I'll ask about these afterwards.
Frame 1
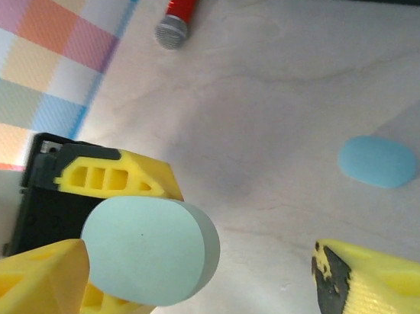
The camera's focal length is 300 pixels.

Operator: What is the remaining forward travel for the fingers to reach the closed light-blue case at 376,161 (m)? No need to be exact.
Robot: 0.15
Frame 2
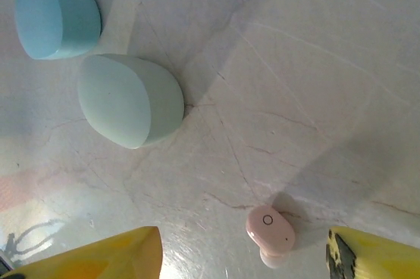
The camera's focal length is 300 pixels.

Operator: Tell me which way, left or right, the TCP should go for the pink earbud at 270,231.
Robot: right
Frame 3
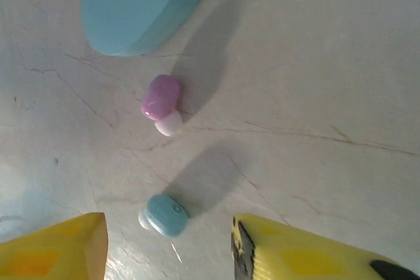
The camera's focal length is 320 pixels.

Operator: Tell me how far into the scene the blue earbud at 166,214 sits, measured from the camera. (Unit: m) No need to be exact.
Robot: 0.15
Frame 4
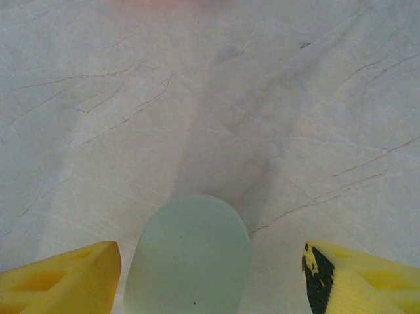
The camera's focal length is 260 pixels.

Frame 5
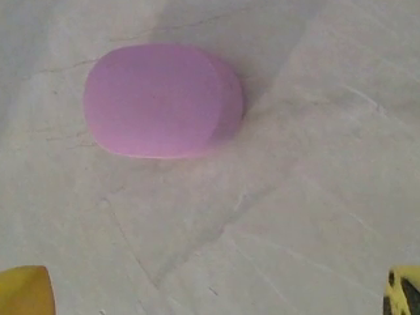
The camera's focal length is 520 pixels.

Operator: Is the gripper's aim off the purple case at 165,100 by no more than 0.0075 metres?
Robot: no
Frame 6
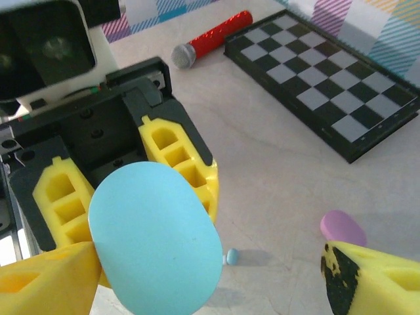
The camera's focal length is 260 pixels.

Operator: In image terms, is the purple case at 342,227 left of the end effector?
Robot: no
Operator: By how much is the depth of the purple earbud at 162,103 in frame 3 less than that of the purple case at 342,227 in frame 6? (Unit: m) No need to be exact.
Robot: 0.20
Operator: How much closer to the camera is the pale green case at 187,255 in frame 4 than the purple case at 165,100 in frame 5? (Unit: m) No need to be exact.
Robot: 0.09
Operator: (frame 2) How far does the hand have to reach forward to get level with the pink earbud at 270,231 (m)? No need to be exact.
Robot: 0.02
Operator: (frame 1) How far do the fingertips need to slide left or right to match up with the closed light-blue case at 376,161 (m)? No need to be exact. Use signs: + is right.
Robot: +0.15
